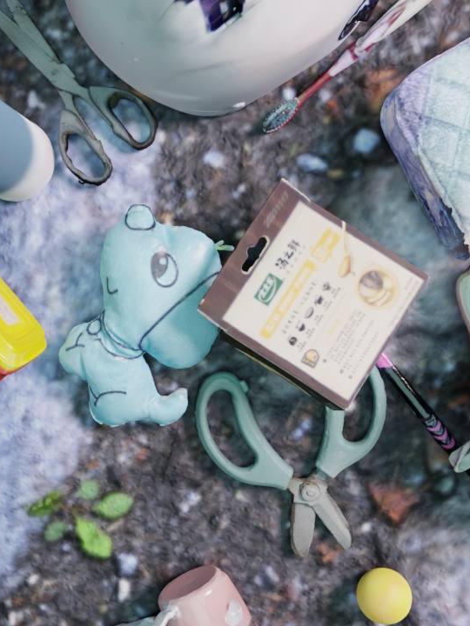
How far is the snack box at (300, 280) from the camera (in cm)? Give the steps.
Opposite edges: (234, 249), (385, 348)
Real size parallel to the image plane: about 12.8 cm
Size in pixels = sqrt((385 - 234)^2 + (348 - 249)^2) = 181 px
Focal length: about 800 px
Depth = focal length * real size / size in pixels = 800 * 12.8 / 181 = 56.6 cm
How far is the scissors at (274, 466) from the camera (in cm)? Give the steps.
Opposite edges: (195, 418), (385, 418)
Real size parallel to the image plane: about 14.5 cm
Size in pixels = 385 - 195 = 190 px
Depth = focal length * real size / size in pixels = 800 * 14.5 / 190 = 61.1 cm
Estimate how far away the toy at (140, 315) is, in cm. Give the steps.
Opposite edges: (183, 226), (102, 425)
Real size parallel to the image plane: about 16.0 cm
Size in pixels = sqrt((183 - 102)^2 + (425 - 226)^2) = 215 px
Depth = focal length * real size / size in pixels = 800 * 16.0 / 215 = 59.5 cm
